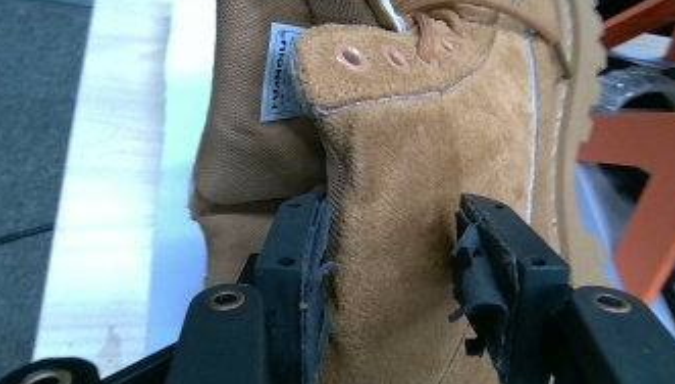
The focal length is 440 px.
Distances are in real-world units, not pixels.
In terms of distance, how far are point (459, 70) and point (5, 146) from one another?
0.953 metres

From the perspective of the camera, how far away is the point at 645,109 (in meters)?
0.307

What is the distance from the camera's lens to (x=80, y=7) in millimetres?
1020

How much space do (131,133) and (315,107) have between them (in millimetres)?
195

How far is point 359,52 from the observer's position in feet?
0.349

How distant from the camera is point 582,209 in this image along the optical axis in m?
0.290

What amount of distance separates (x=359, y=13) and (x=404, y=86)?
24 millimetres

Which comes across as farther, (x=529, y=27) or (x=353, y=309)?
(x=529, y=27)

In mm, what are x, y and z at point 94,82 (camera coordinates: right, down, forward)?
(-142, -64, 266)

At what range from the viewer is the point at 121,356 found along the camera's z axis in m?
0.200

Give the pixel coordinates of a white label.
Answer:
[282,72]

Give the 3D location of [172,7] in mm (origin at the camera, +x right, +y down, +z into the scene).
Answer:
(-109, -122, 302)

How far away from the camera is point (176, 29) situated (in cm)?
28.5

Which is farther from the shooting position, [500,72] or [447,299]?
[500,72]

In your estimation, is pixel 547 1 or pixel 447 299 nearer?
pixel 447 299

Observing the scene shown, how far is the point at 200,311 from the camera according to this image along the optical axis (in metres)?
0.068

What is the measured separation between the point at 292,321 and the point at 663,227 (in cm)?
24.9

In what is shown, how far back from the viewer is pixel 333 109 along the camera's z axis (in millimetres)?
96
